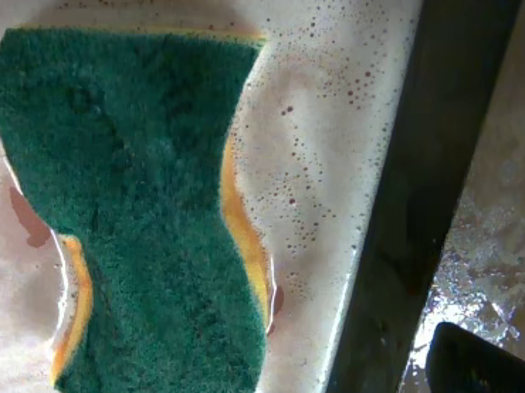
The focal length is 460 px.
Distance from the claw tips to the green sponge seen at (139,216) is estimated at 4.0 centimetres.
